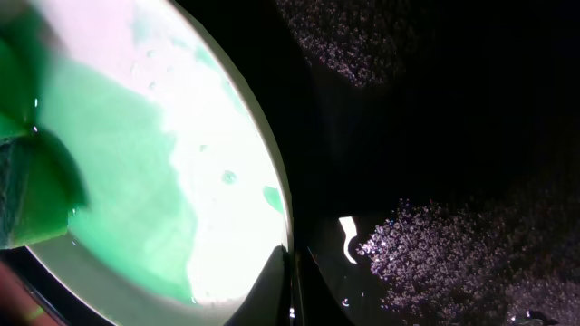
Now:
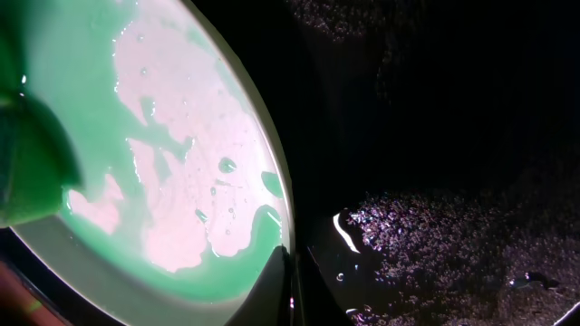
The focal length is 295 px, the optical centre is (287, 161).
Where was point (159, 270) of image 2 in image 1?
[163, 281]
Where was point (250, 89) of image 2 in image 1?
[258, 108]
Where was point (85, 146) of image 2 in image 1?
[94, 157]
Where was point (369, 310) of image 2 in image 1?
out of view
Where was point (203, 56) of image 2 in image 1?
[213, 76]
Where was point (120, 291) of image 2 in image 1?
[123, 301]
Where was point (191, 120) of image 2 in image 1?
[200, 137]
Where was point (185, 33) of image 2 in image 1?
[196, 54]
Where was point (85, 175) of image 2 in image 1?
[93, 185]
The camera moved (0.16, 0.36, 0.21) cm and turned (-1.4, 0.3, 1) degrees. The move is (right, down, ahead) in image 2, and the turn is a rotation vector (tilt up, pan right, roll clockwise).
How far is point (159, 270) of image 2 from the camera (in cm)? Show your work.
In image 1: (163, 281)
Lens distortion: small
Corrected for the turn = (163, 281) rotated by (1.4, -0.3, -1) degrees = (164, 275)
Parallax in x = 164 - 159 = 5 px, too small to triangulate
Depth ≈ 14.7 cm
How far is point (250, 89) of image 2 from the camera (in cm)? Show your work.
In image 1: (258, 108)
Lens distortion: small
Corrected for the turn = (258, 108) rotated by (1.4, -0.3, -1) degrees = (255, 101)
Parallax in y = 101 - 89 = 12 px
Pixels from centre = 101 - 161 = -60 px
Depth = (focal length · move down - pixels from centre · move ahead) / parallax = (295 · 0.36 - (-60) · 0.21) / 12 = (106.2 - (-12.6)) / 12 = 118.8 / 12 = 9.9 cm
